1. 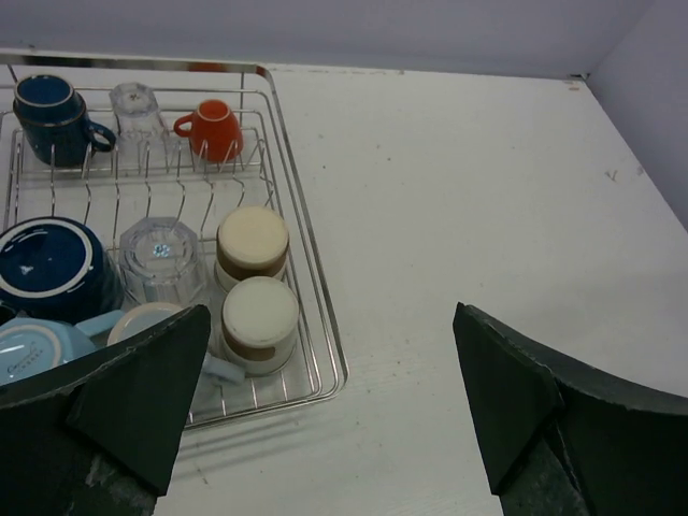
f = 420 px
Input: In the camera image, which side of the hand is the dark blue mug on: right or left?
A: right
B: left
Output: B
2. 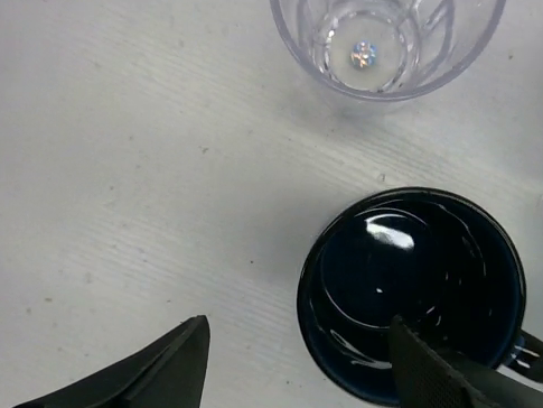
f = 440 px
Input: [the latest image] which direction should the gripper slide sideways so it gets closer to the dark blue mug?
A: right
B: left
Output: A
